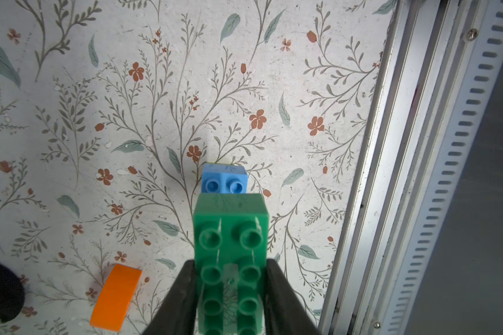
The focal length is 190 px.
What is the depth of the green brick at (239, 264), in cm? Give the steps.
Actual span ≈ 2.8 cm
Edges: (195, 264), (265, 264)
Apparent span = 265 - 195 = 70 px
Depth = focal length · actual span / apparent span = 190 · 2.8 / 70 = 7.6 cm
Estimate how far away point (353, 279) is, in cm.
26.1
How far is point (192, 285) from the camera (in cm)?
7.6
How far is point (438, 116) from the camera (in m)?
0.209
